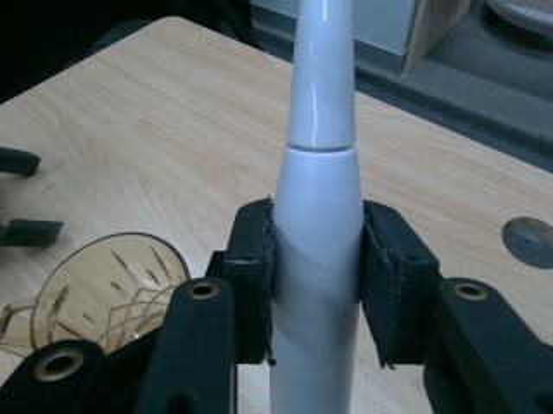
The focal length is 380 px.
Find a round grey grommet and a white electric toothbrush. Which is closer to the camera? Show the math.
Round grey grommet: pixel (534, 242), depth ≈ 30.6 cm
White electric toothbrush: pixel (318, 225), depth ≈ 8.7 cm
Comparison: 8.7 < 30.6
Closer to the camera: white electric toothbrush
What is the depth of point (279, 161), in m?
0.367
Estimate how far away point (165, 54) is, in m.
0.489
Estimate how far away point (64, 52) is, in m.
1.420
